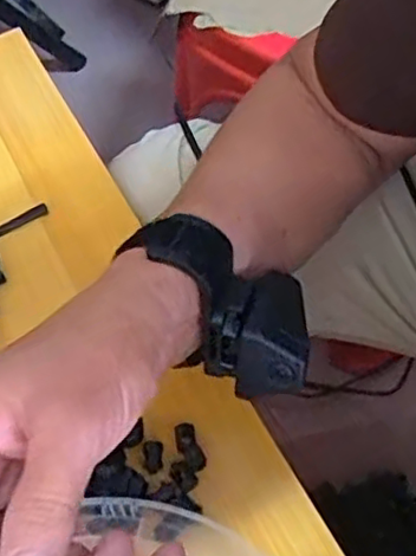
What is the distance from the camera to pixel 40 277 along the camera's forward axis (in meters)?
0.433

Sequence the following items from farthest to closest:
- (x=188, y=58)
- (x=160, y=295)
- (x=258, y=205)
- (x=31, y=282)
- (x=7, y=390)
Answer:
(x=188, y=58), (x=31, y=282), (x=258, y=205), (x=160, y=295), (x=7, y=390)

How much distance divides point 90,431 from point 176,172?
0.808 ft

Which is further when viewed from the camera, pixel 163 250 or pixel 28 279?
pixel 28 279

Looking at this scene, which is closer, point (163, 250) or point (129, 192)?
point (163, 250)

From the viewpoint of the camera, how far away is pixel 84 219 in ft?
1.483

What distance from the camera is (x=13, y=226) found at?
450 millimetres

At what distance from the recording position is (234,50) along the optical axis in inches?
25.44

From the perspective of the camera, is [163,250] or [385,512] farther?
[385,512]

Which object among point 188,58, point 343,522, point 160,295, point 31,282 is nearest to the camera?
point 160,295

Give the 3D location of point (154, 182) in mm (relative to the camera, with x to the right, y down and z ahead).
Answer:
(-35, -62, 464)

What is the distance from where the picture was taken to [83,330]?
0.275m

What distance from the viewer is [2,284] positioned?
42.8cm

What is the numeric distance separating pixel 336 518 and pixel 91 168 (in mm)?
510

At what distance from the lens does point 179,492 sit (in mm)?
349

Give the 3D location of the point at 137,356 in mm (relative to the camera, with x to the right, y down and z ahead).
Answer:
(-26, 29, 274)

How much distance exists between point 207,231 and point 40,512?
0.463 feet

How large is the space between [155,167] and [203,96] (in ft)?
0.905

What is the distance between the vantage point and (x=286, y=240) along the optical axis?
0.368 meters

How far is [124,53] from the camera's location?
1245 mm

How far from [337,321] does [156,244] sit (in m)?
0.228

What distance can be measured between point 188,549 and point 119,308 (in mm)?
127

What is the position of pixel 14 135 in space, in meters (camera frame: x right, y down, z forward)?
(-0.135, -0.100, 0.499)
